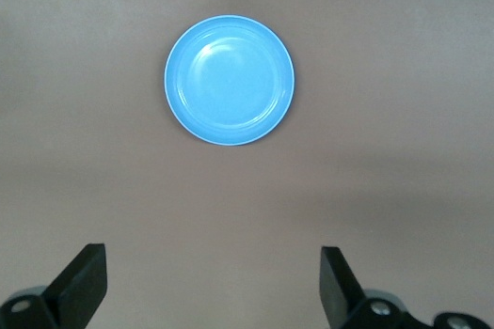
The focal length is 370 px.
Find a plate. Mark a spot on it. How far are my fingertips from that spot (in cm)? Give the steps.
Where the fingertips would meet: at (216, 253), depth: about 16.4 cm
Plate: at (229, 70), depth: about 56.9 cm
Forward = object depth - fingertip depth = 56.9 - 16.4 = 40.5 cm
Right of the fingertips: about -0.7 cm
Down from the fingertips: about -13.9 cm
Straight-line distance = sqrt(forward^2 + right^2 + down^2) = sqrt(40.5^2 + (-0.7)^2 + (-13.9)^2) = 42.8 cm
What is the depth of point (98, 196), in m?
0.615
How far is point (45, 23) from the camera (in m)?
0.575
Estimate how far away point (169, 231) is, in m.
0.622
